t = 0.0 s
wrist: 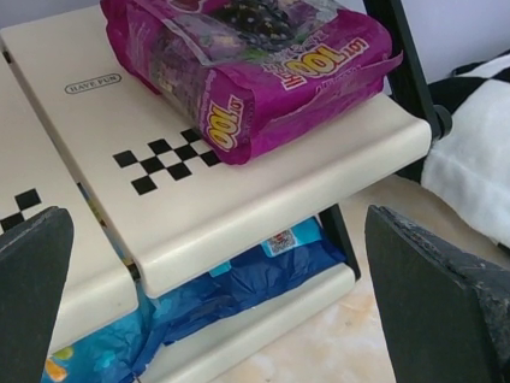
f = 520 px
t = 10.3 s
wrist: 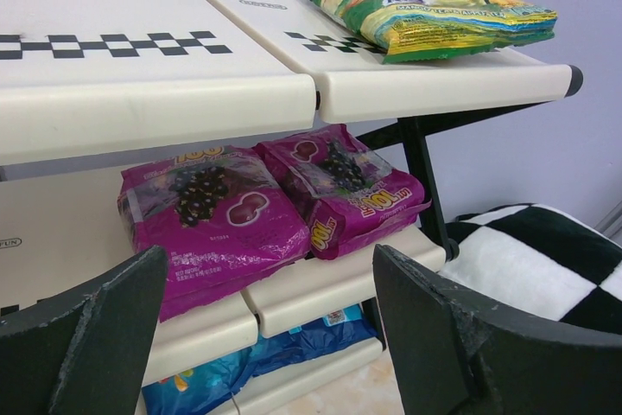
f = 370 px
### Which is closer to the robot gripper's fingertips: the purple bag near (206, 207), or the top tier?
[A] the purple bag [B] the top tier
B

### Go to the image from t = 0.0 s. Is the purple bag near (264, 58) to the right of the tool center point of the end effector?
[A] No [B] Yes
B

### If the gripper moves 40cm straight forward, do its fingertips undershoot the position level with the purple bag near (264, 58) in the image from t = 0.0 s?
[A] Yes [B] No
B

